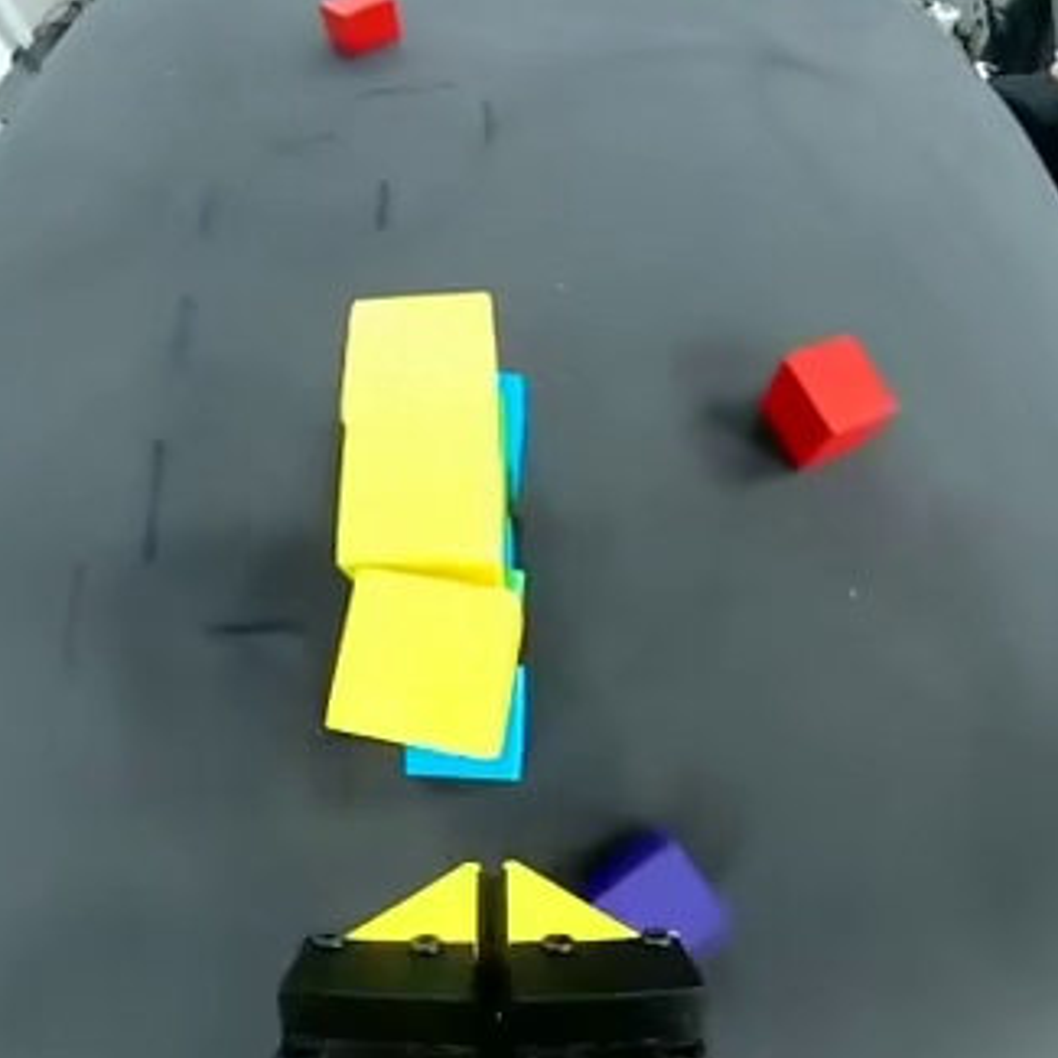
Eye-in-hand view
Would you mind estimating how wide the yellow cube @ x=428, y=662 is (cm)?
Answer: 3.0 cm
